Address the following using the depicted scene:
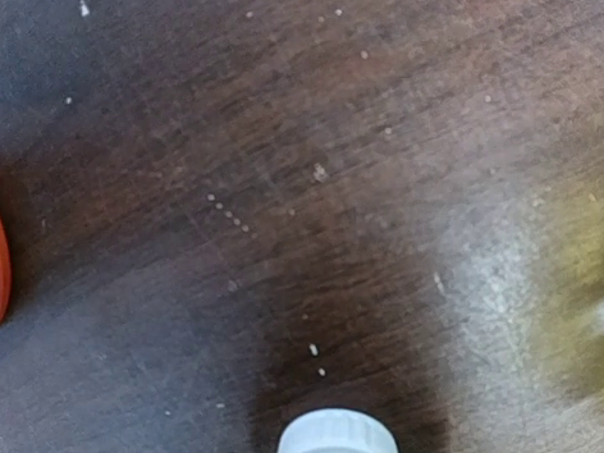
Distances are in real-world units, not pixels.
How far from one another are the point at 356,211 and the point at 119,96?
57 mm

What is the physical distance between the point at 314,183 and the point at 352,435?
5.4 cm

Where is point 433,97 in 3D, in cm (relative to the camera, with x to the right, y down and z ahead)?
(2.5, -2.5, 7.8)

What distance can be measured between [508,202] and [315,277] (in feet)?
0.140

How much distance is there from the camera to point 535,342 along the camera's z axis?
0.278 ft

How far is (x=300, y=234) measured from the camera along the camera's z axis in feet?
0.285

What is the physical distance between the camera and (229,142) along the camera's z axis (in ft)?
0.280

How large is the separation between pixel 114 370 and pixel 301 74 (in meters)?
0.084

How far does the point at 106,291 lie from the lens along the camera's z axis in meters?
0.096

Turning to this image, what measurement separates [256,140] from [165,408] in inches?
2.76

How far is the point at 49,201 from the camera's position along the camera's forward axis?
0.093 m

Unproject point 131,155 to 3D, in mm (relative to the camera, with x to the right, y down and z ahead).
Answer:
(-37, -16, 88)

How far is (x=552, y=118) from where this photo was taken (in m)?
0.076

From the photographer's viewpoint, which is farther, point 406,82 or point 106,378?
point 106,378

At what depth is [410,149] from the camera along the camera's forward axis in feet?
0.266

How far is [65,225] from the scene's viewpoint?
3.69 inches

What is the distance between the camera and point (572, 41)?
0.235ft

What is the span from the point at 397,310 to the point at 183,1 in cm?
7.9

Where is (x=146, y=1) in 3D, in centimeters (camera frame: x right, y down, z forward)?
(-3.4, -4.9, 8.2)
